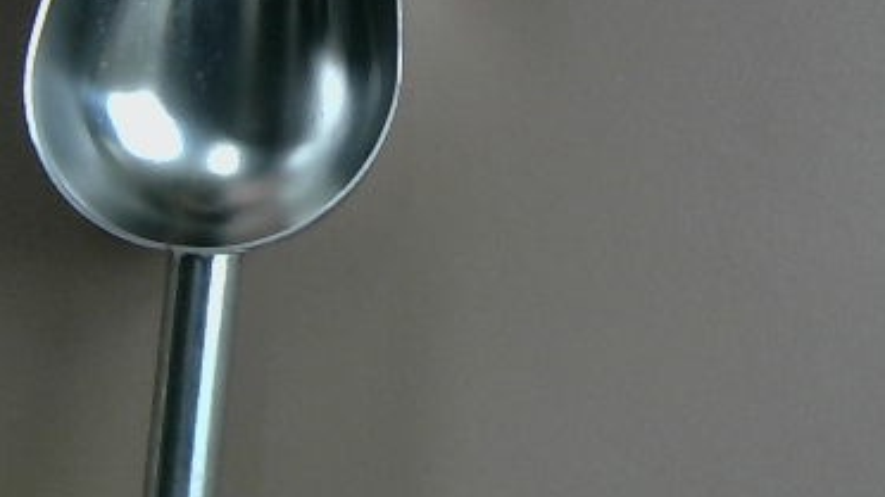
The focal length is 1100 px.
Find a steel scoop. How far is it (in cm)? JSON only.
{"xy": [212, 70], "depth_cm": 30.5}
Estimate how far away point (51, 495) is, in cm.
33.1
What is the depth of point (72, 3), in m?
0.293
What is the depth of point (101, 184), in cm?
28.5
